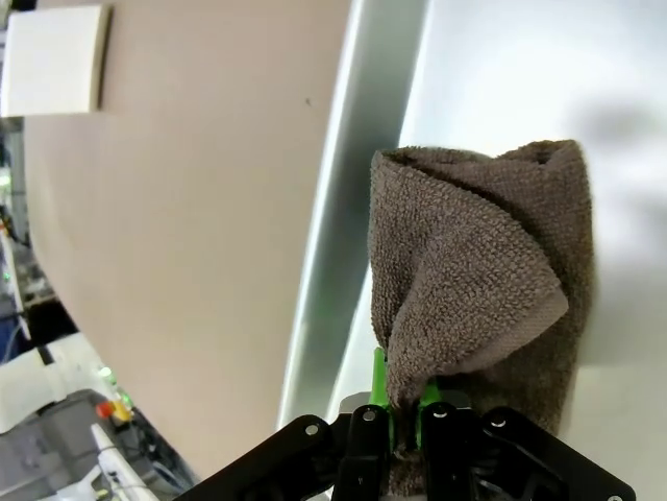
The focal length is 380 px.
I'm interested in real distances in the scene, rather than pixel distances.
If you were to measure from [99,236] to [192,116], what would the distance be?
0.209 metres

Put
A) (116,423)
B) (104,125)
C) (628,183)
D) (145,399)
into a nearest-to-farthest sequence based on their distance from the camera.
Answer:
1. (628,183)
2. (104,125)
3. (145,399)
4. (116,423)

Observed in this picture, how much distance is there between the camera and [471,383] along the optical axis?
0.119 meters

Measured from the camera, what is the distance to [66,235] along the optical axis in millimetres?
427

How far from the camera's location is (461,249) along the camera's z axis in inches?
4.06

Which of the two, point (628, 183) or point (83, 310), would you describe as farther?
point (83, 310)

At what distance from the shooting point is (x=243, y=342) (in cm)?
22.7

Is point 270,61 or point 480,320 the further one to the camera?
point 270,61

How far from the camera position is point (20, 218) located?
149.4cm

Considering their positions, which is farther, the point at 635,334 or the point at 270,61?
the point at 270,61

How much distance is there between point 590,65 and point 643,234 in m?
0.058

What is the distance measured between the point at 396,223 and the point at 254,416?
0.611ft

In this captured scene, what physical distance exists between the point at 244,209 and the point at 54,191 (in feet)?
1.368

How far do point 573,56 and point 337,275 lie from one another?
0.401ft

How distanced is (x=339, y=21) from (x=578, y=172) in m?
0.112

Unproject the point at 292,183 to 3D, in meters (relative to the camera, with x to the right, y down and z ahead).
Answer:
(-0.016, -0.037, 0.175)

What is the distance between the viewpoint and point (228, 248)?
8.42 inches

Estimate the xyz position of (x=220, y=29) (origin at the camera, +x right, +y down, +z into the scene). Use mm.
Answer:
(-60, -130, 180)

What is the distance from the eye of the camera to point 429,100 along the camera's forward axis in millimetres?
127

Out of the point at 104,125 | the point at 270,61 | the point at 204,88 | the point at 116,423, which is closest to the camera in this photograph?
the point at 270,61

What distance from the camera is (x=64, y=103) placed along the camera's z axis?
0.887 feet

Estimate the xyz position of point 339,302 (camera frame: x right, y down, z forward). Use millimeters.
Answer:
(5, 17, 163)

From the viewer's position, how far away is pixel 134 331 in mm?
334
